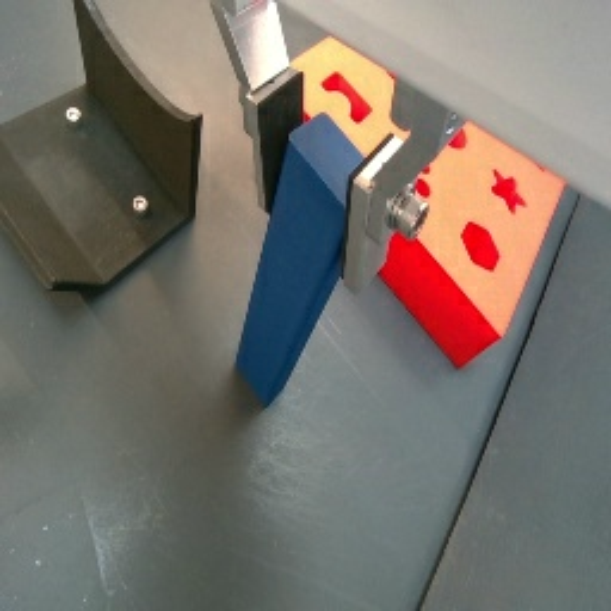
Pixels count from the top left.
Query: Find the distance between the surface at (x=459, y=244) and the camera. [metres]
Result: 0.284
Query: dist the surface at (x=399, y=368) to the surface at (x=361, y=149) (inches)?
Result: 5.2
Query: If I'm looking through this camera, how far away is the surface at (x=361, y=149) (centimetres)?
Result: 29.0
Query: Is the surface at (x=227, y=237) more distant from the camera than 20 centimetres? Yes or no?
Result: Yes.
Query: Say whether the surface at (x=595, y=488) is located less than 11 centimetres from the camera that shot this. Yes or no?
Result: No.
